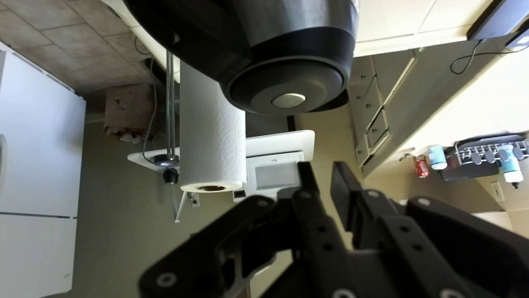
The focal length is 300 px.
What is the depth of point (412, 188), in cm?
224.9
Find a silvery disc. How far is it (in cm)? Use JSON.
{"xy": [288, 99], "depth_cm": 25.0}
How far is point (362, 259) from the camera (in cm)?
9.2
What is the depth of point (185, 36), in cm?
19.5
